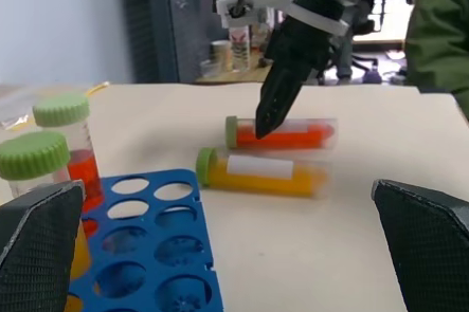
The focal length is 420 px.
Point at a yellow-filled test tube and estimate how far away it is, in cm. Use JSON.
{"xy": [223, 169], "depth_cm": 36.9}
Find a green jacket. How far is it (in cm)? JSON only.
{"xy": [466, 48], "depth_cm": 80.9}
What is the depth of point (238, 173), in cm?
36.5
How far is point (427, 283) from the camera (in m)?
0.08
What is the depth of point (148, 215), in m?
0.27
